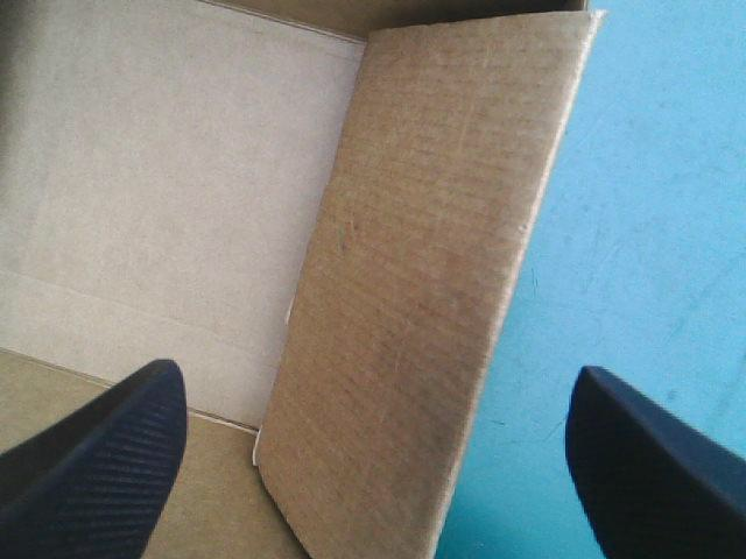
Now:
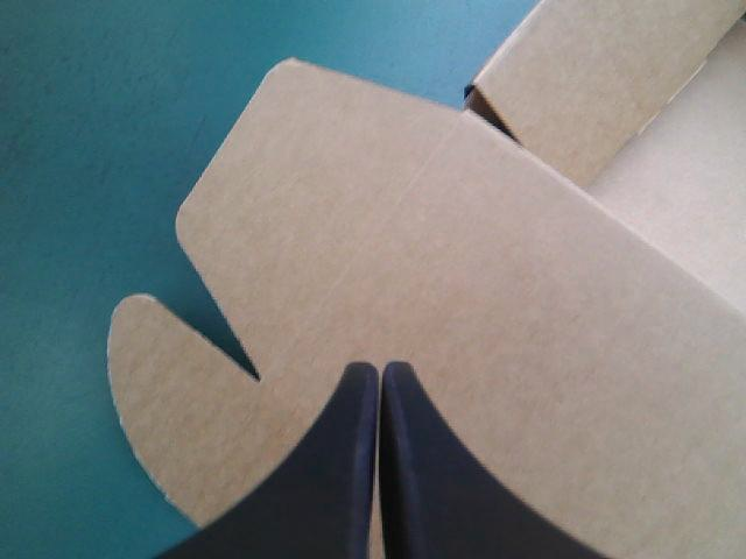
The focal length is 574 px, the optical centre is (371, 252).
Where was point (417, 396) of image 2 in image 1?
on the gripper
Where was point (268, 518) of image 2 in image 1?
on the gripper
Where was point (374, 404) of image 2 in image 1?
on the gripper
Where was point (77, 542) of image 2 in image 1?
out of view
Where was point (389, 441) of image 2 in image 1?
on the gripper
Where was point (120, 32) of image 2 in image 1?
out of view
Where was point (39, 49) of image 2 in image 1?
out of view
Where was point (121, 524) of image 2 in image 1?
out of view
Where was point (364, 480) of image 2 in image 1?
on the gripper
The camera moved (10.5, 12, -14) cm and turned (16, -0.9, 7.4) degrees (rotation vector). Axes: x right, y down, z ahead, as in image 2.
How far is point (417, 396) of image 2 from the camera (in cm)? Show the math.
Same point in image 1: it moves with the camera, so can't triangulate
Depth ~ 10.0 cm
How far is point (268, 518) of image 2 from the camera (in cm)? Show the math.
Same point in image 1: it moves with the camera, so can't triangulate
Depth ~ 6.6 cm
